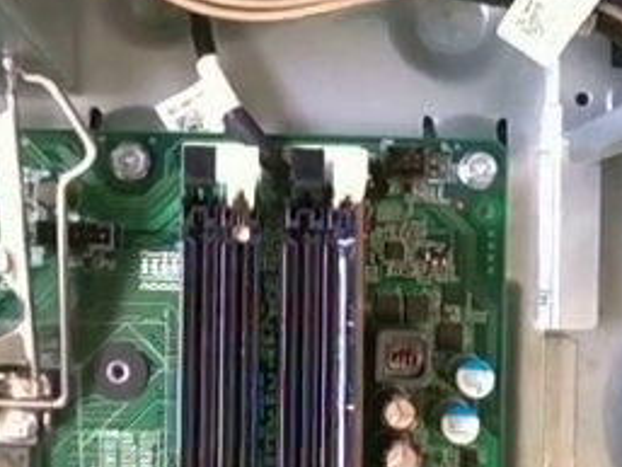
> Along the viewing direction, how far away is the surface at (x=127, y=335)?
[A] 19 cm
[B] 87 cm
[C] 9 cm
[D] 41 cm
A
> Length of the straight line joining the surface at (x=127, y=335) and the surface at (x=393, y=444)?
[A] 6 cm
[B] 3 cm
A
> i need the depth for the surface at (x=393, y=444)
[A] 30 cm
[B] 19 cm
B
> Could you check which is nearer to the camera, the surface at (x=165, y=414) or the surface at (x=10, y=32)?
[A] the surface at (x=10, y=32)
[B] the surface at (x=165, y=414)
A
